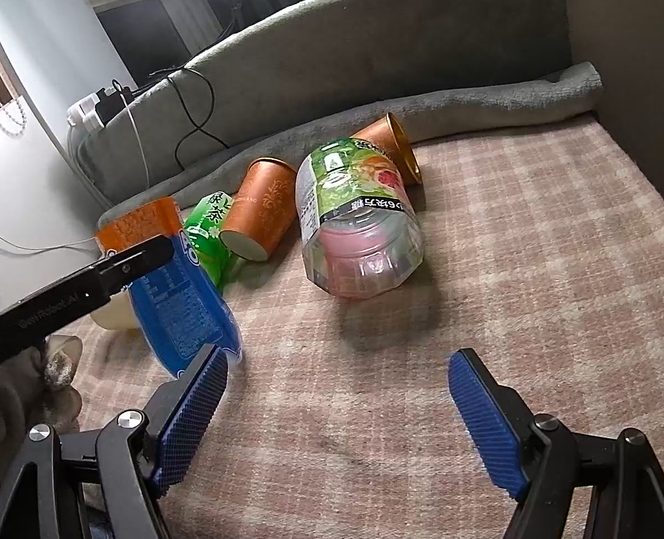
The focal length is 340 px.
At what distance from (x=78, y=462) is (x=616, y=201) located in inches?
13.06

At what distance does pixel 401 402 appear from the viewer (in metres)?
0.178

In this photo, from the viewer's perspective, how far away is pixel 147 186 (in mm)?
557

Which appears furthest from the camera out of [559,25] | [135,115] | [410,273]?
[135,115]

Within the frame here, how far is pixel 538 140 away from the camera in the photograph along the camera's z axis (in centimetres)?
28.4

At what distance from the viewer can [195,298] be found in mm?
208

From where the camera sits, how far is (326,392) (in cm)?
20.2

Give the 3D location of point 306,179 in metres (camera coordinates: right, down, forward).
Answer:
(-0.018, -0.065, 0.240)

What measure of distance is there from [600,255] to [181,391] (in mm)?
243

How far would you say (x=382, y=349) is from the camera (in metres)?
0.207

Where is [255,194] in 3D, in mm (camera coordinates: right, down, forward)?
(-70, -69, 305)

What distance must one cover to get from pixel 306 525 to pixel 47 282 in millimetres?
650

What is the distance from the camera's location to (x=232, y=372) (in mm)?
243

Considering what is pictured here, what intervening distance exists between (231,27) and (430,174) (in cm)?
113.5

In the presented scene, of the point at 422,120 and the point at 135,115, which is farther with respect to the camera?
the point at 135,115

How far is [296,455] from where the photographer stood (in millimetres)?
179

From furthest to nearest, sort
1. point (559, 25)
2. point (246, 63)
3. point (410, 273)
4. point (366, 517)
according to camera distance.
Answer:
point (246, 63) → point (559, 25) → point (410, 273) → point (366, 517)

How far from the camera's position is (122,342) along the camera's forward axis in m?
0.335

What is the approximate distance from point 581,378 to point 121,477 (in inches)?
7.67

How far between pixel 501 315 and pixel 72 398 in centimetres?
27.3

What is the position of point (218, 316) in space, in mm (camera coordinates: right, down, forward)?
(-75, 31, 216)

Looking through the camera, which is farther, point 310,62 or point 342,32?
point 310,62

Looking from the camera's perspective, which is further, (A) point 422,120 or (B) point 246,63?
(B) point 246,63
